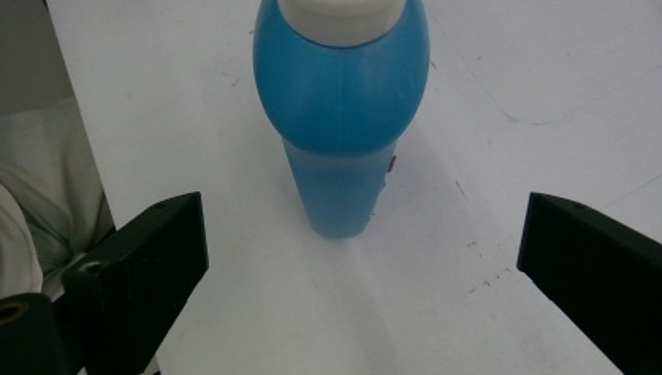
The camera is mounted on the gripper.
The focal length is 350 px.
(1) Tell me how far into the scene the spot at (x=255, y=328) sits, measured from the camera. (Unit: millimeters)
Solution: 229 millimetres
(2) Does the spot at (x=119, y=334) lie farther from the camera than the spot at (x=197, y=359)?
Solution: no
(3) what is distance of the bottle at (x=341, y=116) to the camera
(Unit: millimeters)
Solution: 91 millimetres
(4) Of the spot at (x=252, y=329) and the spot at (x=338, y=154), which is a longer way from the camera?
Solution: the spot at (x=252, y=329)
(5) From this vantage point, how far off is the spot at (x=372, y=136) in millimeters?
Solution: 95 millimetres
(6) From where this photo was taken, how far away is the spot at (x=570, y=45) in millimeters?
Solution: 286 millimetres
